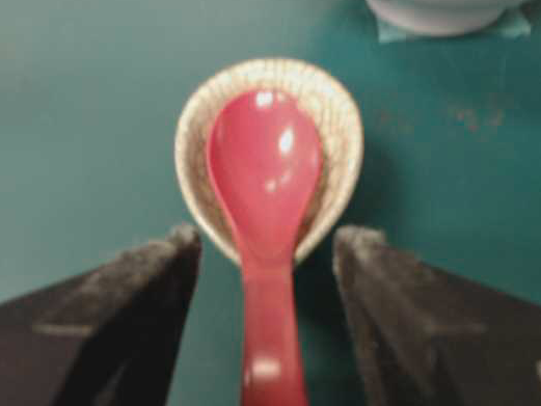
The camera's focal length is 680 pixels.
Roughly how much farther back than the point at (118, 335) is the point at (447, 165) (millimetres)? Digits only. 149
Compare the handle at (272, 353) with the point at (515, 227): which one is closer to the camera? handle at (272, 353)
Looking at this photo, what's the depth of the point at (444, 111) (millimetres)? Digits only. 269
